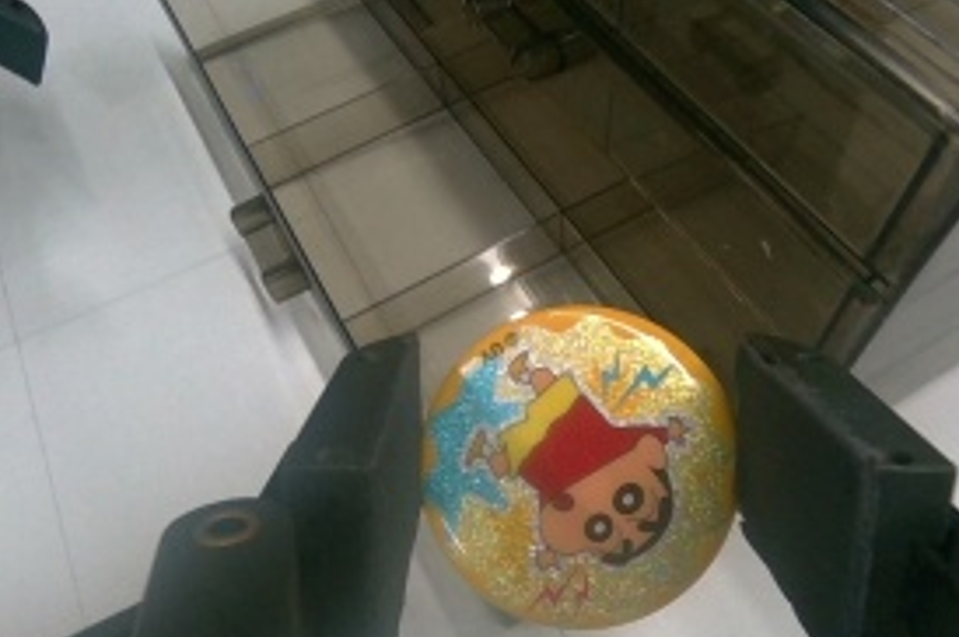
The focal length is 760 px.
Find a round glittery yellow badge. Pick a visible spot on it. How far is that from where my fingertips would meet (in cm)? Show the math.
Where the fingertips would meet: pixel (573, 397), depth ≈ 11.2 cm
Round glittery yellow badge: pixel (579, 449), depth ≈ 8.6 cm
Forward = object depth − fingertip depth = 8.6 − 11.2 = -2.6 cm
Right of the fingertips ≈ -0.1 cm
Down from the fingertips ≈ 0.4 cm
Distance = √(forward² + right² + down²) = √((-2.6)² + (-0.1)² + 0.4²) = 2.6 cm
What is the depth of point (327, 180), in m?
0.236
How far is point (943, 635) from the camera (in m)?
0.065
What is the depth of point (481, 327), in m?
0.205
